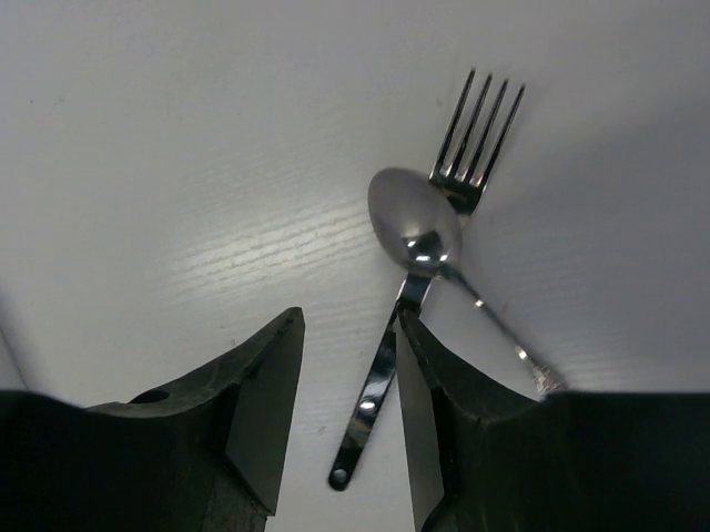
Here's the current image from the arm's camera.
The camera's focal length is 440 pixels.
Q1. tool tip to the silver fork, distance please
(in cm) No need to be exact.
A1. 9cm

